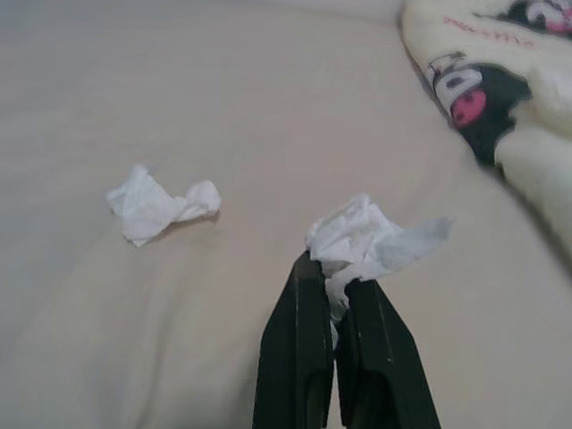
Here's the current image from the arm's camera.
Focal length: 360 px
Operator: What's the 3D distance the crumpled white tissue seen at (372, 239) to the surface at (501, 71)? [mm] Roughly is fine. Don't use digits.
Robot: four hundred forty-two millimetres
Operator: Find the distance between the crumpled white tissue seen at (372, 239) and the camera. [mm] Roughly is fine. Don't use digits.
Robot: eighty-eight millimetres
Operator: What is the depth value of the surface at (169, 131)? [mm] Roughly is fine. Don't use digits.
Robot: three hundred twenty-seven millimetres
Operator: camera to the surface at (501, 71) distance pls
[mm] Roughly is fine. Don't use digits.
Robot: four hundred twenty-three millimetres
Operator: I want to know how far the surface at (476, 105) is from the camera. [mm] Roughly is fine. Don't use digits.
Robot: four hundred one millimetres
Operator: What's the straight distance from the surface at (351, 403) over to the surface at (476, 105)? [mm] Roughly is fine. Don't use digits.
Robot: four hundred thirteen millimetres
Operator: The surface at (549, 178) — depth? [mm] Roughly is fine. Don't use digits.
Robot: two hundred ninety millimetres
